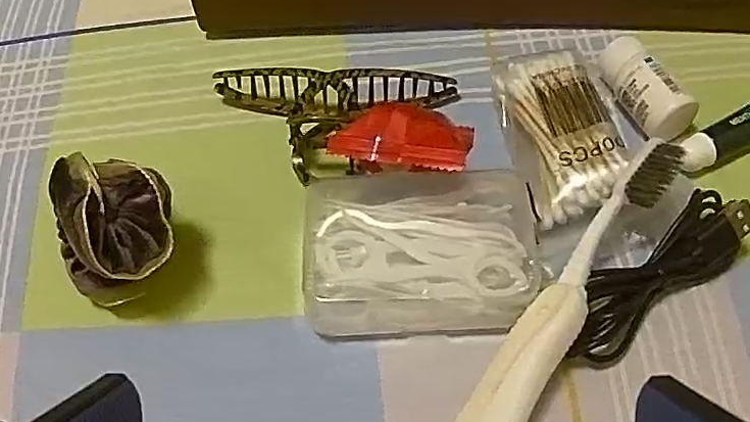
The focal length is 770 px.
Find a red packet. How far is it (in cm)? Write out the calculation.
Pixel: (403, 139)
Endpoints: (398, 170), (399, 103)
Size in the image = √((399 - 398)² + (170 - 103)²) = 67 px
True size ≈ 2.5 cm
Distance = focal length × true size / size in the image = 770 × 2.5 / 67 = 28.7 cm
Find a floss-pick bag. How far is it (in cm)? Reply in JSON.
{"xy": [423, 262], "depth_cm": 27.4}
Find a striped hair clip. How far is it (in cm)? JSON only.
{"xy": [332, 88], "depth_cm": 33.0}
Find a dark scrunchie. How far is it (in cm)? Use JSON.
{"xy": [112, 228], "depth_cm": 26.4}
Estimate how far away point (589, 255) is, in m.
0.26
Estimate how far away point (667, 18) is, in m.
0.34
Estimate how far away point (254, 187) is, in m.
0.32
